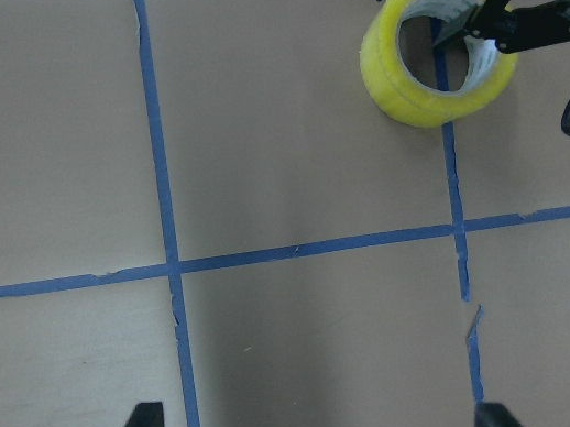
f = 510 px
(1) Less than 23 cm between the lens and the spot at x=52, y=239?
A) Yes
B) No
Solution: B
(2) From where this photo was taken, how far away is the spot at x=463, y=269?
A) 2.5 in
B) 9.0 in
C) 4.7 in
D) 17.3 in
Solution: D
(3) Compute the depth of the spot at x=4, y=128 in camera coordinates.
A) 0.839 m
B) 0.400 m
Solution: B
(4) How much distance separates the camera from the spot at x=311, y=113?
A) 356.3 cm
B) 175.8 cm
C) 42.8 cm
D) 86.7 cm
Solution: C
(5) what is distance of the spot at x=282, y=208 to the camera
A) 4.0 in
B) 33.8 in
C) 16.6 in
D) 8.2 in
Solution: C
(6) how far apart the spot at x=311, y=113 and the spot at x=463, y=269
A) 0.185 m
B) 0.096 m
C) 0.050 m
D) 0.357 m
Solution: A
